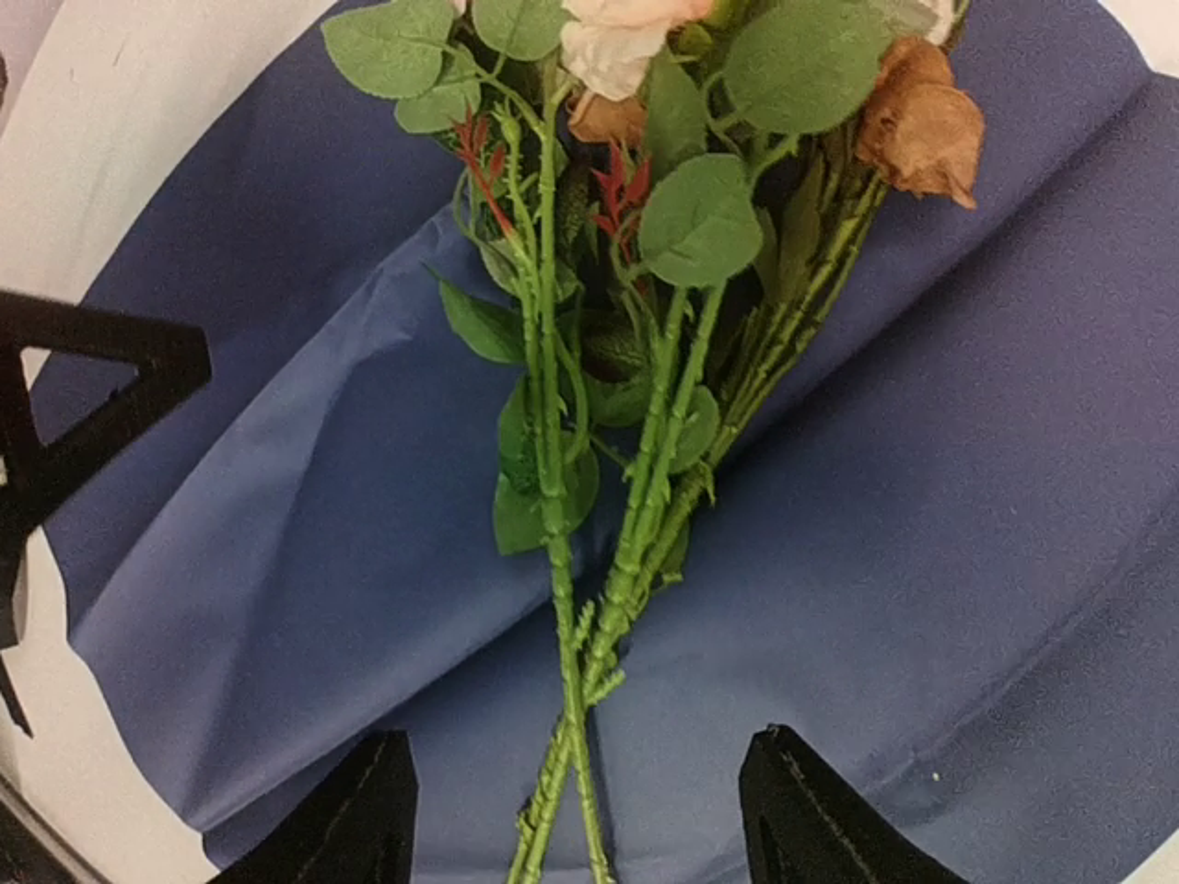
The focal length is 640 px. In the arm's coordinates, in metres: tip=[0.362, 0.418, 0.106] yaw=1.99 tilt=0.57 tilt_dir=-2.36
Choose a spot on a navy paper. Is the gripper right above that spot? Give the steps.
Navy paper: at (931, 571)
Going straight down, the gripper lands at: (656, 623)
Offset right in the picture ≈ 0.089 m
Offset up in the picture ≈ 0.015 m
Picture right, in the arm's axes = (cos(yaw), sin(yaw)) = (cos(1.99), sin(1.99)) = (-0.407, 0.913)
Picture up, in the arm's axes = (-sin(yaw), cos(yaw)) = (-0.913, -0.407)
Move = offset right × picture right + offset up × picture up = 0.089 × (-0.407, 0.913) + 0.015 × (-0.913, -0.407) = (-0.050, 0.075) m
Goal = tip + move = (0.362, 0.418) + (-0.050, 0.075) = (0.312, 0.493) m
Distance to move = √((-0.050)² + 0.075²) = 0.090 m
Lined up (within 0.02 m)? 0.090 ≥ 0.02, so no
